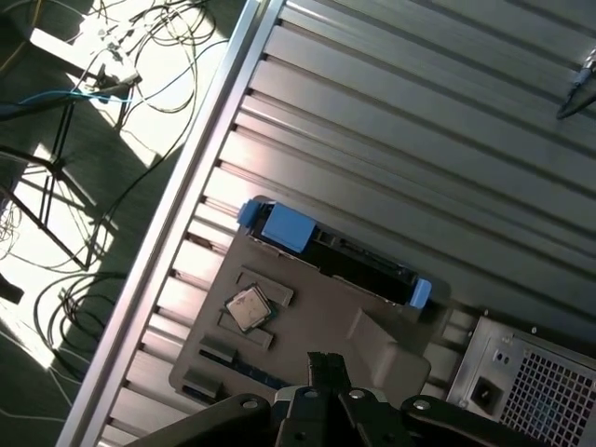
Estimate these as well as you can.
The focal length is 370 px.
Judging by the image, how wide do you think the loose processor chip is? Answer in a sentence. It measures about 36 millimeters.
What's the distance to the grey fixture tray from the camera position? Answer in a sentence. It's 361 millimeters away.
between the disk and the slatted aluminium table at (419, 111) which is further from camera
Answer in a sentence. The farther one is the slatted aluminium table.
